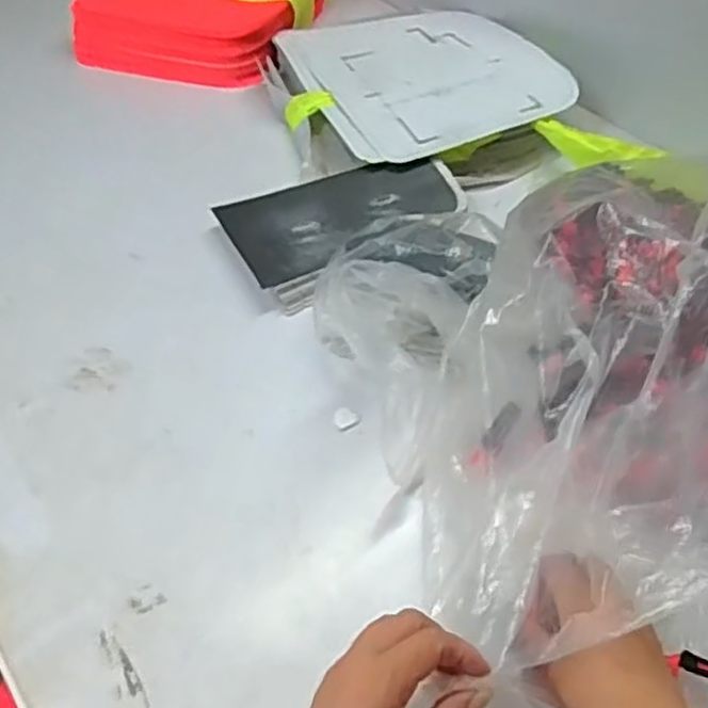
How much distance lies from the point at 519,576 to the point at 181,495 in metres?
0.276

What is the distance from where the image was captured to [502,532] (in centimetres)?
45.8

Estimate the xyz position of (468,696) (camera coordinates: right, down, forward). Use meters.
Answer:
(0.063, 0.189, 0.402)

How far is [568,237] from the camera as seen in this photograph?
0.745m

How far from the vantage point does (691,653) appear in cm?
48.2

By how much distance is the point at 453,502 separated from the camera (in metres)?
0.524

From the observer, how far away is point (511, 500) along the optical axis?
46.7 centimetres

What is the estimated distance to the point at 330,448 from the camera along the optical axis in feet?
1.991

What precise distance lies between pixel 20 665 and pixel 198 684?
0.399 feet

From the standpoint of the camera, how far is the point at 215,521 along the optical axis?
0.562 metres

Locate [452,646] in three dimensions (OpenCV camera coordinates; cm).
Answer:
(5.4, 16.1, 40.1)

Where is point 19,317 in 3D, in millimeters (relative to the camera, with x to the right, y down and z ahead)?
(-320, -35, 699)

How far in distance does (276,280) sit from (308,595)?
1.020 ft

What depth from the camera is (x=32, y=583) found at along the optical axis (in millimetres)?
527

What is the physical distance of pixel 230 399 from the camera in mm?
640

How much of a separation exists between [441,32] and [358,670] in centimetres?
86.4

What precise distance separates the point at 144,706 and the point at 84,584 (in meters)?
0.098

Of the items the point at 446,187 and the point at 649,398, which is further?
the point at 446,187

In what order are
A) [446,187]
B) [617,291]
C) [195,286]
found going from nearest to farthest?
[617,291]
[195,286]
[446,187]

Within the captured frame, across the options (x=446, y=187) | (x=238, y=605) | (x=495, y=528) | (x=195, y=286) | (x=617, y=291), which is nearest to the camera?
(x=495, y=528)

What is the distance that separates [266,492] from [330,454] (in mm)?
61

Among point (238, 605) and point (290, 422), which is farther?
point (290, 422)

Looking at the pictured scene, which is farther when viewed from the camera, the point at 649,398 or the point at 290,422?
the point at 290,422
